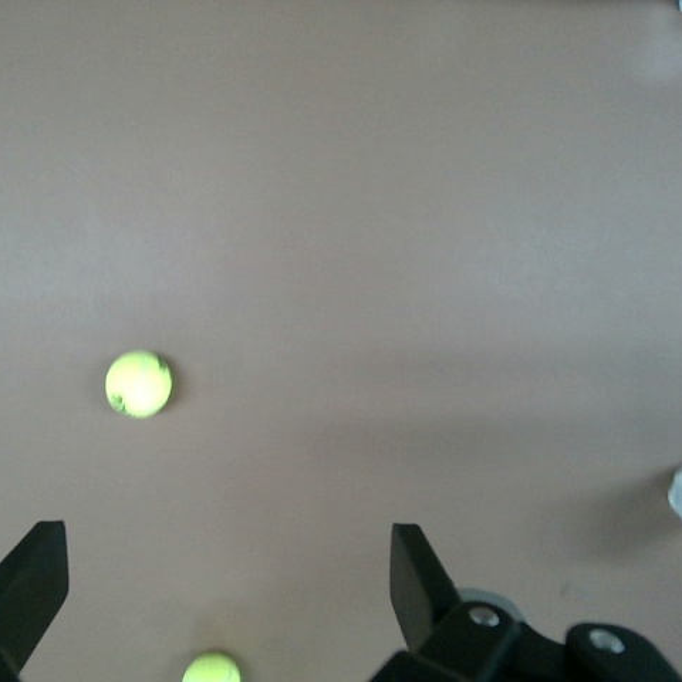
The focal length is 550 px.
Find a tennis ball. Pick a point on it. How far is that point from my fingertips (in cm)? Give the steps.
Where the fingertips would meet: pixel (228, 555), depth ≈ 16.4 cm
Tennis ball: pixel (137, 384), depth ≈ 57.3 cm
Forward = object depth - fingertip depth = 57.3 - 16.4 = 40.9 cm
Right of the fingertips ≈ -12.1 cm
Down from the fingertips ≈ -2.4 cm
Distance = √(forward² + right² + down²) = √(40.9² + (-12.1)² + (-2.4)²) = 42.7 cm
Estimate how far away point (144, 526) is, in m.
0.64
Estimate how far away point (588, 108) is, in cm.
59.6
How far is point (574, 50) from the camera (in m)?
0.59
